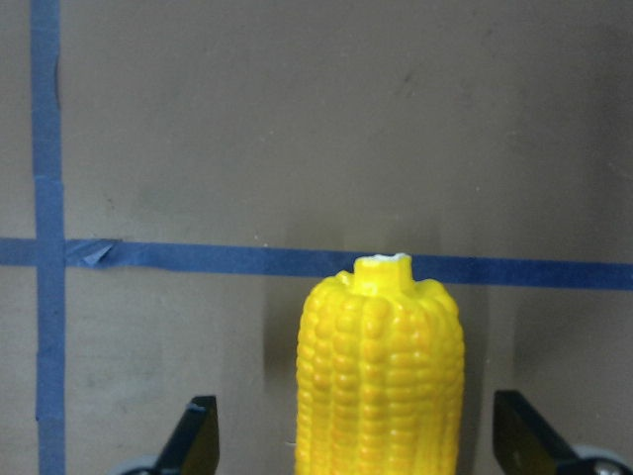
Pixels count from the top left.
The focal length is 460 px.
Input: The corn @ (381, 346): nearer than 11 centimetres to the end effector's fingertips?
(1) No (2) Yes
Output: (2) Yes
